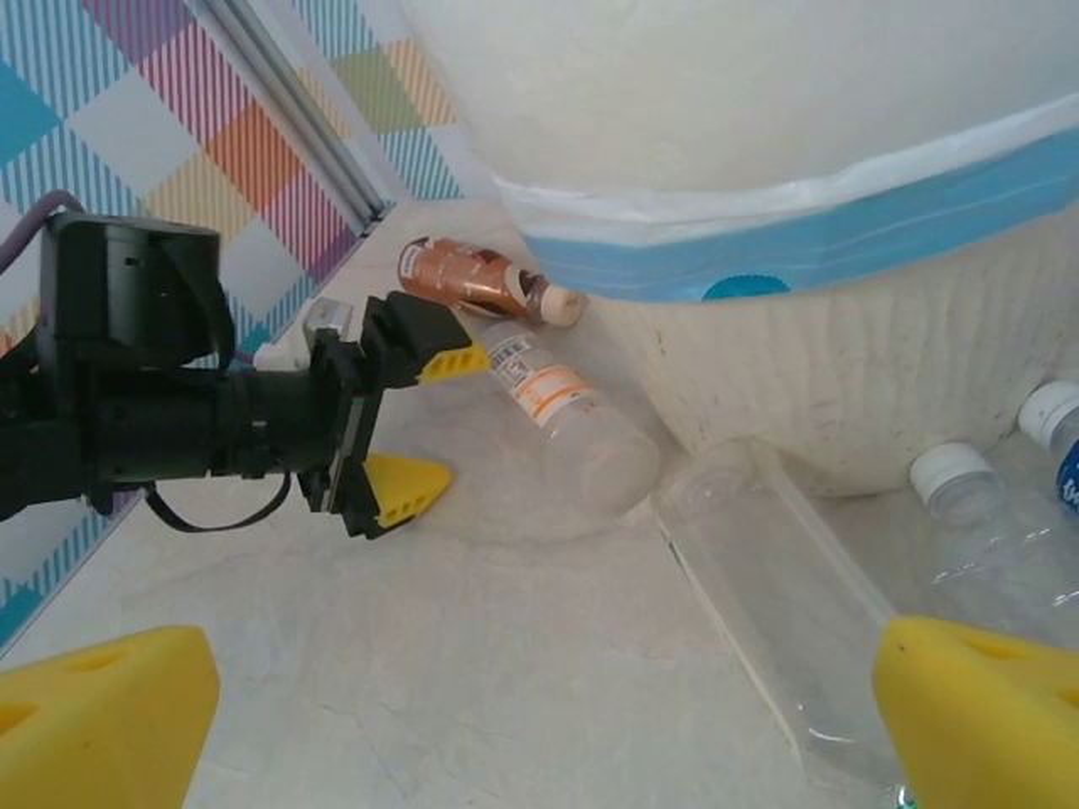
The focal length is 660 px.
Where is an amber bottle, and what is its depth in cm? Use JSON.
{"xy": [476, 275], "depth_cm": 52.0}
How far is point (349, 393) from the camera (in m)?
0.34
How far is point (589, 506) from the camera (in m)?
0.38
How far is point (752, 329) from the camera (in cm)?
24.8
